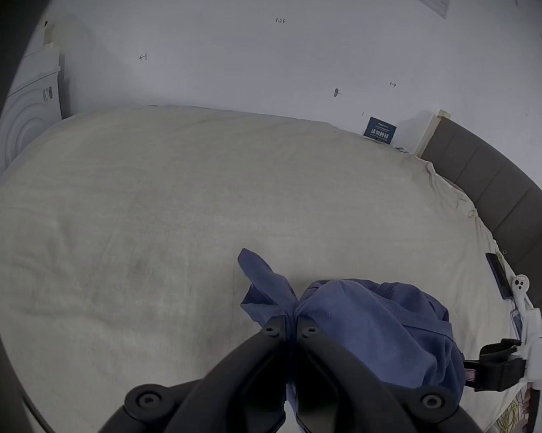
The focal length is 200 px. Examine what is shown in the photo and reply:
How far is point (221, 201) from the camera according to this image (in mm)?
344

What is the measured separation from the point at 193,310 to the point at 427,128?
1.333 meters

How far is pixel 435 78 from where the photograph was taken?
2.191ft

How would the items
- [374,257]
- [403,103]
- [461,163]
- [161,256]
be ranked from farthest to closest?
[403,103] → [461,163] → [374,257] → [161,256]

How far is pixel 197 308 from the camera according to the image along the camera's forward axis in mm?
209

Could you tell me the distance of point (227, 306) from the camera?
218 millimetres

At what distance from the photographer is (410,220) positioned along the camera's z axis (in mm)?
410

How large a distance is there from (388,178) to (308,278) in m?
0.481

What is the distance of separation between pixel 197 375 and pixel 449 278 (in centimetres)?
47.1

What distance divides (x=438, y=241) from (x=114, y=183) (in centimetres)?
73.4

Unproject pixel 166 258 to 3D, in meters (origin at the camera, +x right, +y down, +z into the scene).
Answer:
(-0.142, 0.054, 0.247)

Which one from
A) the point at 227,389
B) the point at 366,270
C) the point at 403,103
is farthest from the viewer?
the point at 403,103

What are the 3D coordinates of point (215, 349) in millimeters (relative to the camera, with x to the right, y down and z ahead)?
(-63, 139, 180)

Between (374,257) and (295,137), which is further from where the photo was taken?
(295,137)

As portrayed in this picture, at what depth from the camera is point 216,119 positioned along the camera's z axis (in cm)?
67.6

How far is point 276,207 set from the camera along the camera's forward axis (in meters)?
0.357

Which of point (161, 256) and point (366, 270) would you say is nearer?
point (161, 256)

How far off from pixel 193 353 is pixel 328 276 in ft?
0.661

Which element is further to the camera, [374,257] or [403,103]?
[403,103]

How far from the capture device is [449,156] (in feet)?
2.244

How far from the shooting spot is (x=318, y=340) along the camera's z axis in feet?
0.241

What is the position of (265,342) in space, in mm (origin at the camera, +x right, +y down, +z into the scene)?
(-3, 54, 75)

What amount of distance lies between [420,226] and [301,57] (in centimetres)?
85.0
